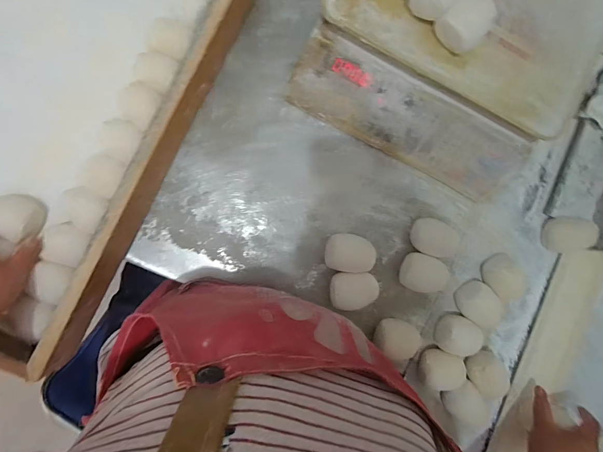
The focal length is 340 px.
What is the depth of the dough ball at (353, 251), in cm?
48.2
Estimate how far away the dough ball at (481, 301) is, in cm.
49.5
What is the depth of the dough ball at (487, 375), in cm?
49.8
